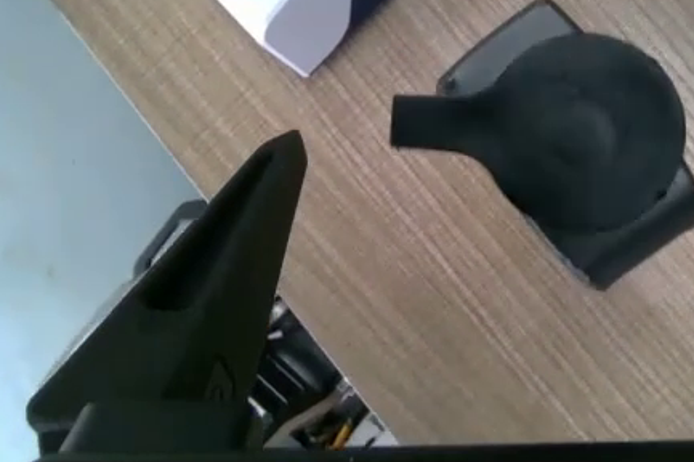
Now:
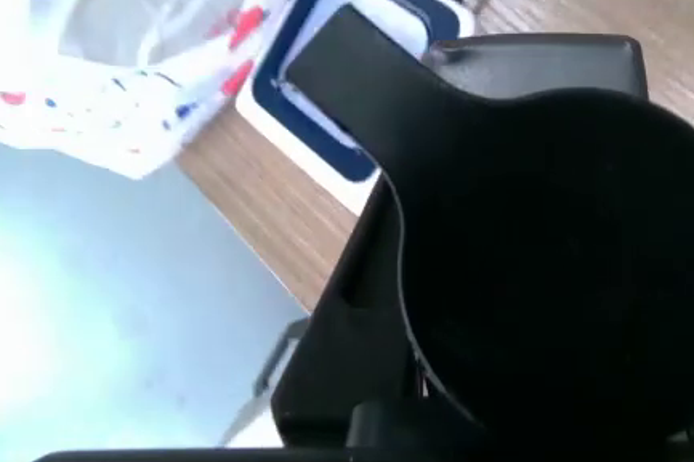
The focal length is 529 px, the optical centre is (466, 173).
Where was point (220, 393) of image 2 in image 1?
[101, 275]
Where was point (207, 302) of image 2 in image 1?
[91, 176]
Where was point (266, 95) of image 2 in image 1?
out of view
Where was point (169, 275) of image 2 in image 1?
[46, 141]
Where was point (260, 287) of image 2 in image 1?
[155, 168]
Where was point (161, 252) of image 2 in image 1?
[37, 114]
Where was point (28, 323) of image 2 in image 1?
out of view
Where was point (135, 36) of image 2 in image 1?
out of view
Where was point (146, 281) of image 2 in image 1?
[17, 145]
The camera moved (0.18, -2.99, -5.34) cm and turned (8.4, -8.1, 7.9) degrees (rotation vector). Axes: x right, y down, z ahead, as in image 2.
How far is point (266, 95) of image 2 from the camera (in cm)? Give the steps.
Match in image 1: out of view, so can't triangulate
Estimated depth ≈ 25.8 cm
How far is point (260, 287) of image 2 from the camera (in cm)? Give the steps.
Match in image 1: (155, 168)
Lens distortion: small
Corrected for the turn = (155, 168) rotated by (-8.4, 8.1, -7.9) degrees = (252, 279)
Disparity in x = 252 - 260 = -8 px, too small to triangulate
Estimated depth ≈ 116.9 cm
